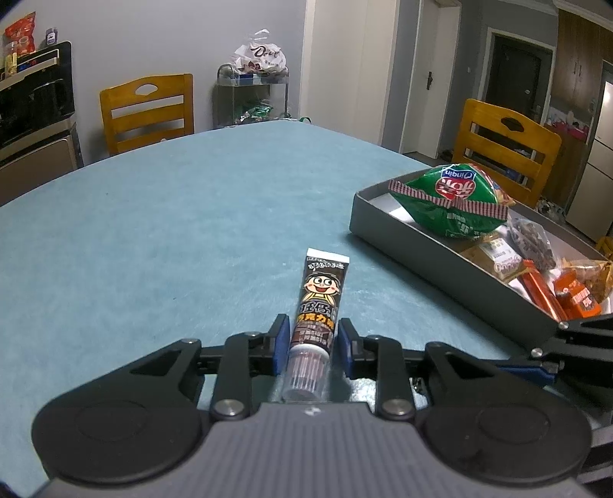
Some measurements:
Prompt: Quick one: depth of the brown chocolate tube seen at (319, 303)? A rough figure will do. Say it as you would aloud.
Response: One hundred sixty-three millimetres.

Prompt: Quick one: depth of the point at (298, 15)? A rough figure will do. Say it as you would aloud.
Response: One thousand two hundred twenty-seven millimetres.

Prompt: Quick one: depth of the point at (355, 73)? A rough figure will do. Say it as you would aloud.
Response: One thousand nine hundred eight millimetres.

Prompt: Quick one: depth of the grey tray seen at (441, 260)? A rough figure will do. Say it as you would aloud.
Response: One hundred eighty-seven millimetres.

Prompt: Quick one: depth of the point at (102, 295)? A rough figure will do. Say it as you would aloud.
Response: One hundred seventy-four millimetres.

